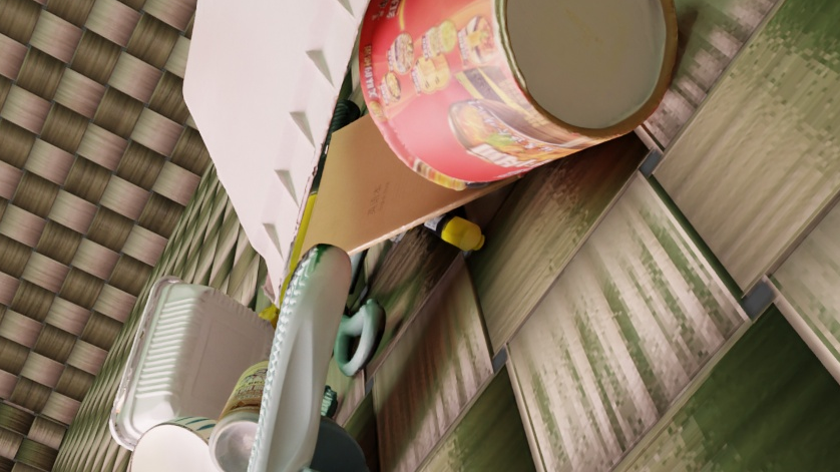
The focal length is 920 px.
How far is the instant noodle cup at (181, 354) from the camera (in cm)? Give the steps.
Opposite edges: (188, 283), (132, 450)
Real size ≈ 16.1 cm
Size in pixels = √((188 − 132)² + (450 − 283)²) = 176 px
Distance = focal length × real size / size in pixels = 920 × 16.1 / 176 = 84.2 cm
